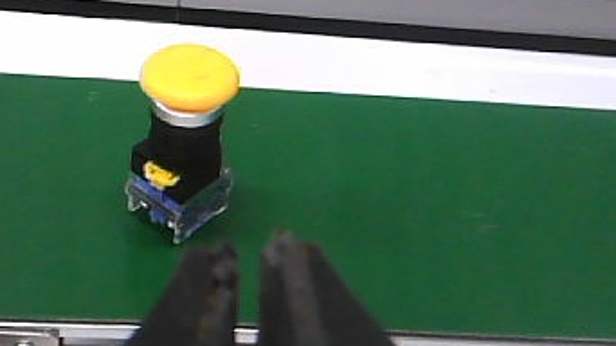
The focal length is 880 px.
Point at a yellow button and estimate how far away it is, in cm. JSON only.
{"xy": [186, 76], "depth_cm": 33.1}
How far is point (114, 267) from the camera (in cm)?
34.9
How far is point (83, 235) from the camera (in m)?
0.360
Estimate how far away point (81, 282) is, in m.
0.341
